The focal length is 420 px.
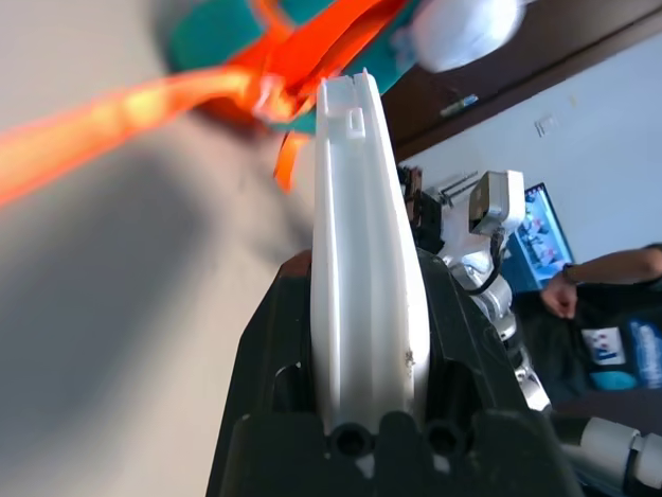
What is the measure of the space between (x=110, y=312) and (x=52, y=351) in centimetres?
3.6

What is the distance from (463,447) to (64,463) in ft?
0.577

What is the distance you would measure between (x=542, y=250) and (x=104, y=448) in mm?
2993

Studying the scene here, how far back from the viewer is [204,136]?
36.0cm

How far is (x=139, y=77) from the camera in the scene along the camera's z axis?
1.005ft

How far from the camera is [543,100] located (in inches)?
100.39

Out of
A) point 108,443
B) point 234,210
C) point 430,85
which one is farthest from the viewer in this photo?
point 430,85

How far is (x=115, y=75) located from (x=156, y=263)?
137 mm

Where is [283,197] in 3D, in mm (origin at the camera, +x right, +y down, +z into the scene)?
(-51, -55, 460)

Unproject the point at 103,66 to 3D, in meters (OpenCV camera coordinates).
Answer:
(-0.151, -0.121, 0.277)

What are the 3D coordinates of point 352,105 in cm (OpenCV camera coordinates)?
(0.7, -4.6, 13.5)

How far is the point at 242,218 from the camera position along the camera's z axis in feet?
1.194

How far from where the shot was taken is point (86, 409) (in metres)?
0.183

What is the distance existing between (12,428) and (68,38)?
0.226 metres

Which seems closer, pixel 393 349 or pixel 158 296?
pixel 393 349

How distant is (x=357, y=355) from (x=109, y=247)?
19.6 cm

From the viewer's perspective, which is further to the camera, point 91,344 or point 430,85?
point 430,85

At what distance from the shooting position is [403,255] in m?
0.086

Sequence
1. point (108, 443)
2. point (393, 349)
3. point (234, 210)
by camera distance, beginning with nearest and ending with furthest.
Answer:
point (393, 349), point (108, 443), point (234, 210)

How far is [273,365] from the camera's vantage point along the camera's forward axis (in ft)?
0.250

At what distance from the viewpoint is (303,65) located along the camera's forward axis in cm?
34.2

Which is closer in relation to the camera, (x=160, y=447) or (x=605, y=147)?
(x=160, y=447)

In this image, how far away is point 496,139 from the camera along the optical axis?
2.692 meters
